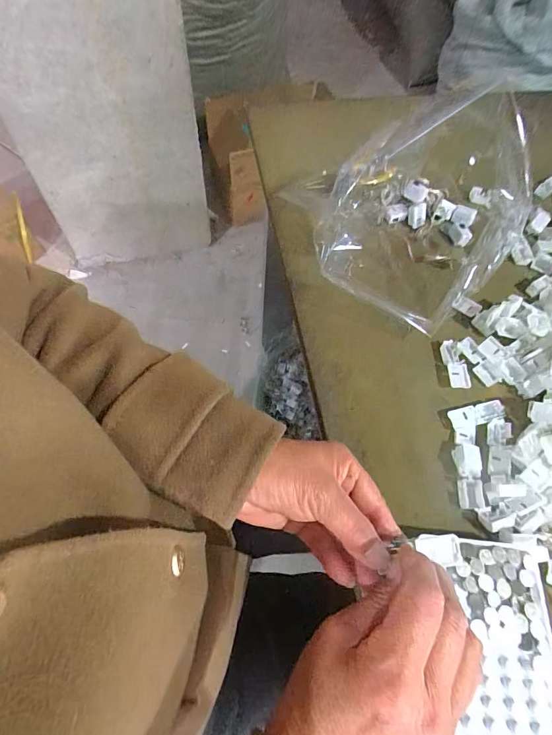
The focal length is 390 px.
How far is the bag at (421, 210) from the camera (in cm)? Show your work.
Endpoints: (321, 273), (527, 140)
Actual span ≈ 28.9 cm
Span in pixels = sqrt((527 - 321)^2 + (273 - 140)^2) = 245 px
Distance from the camera = focal length * actual span / span in pixels = 390 * 28.9 / 245 = 46.0 cm
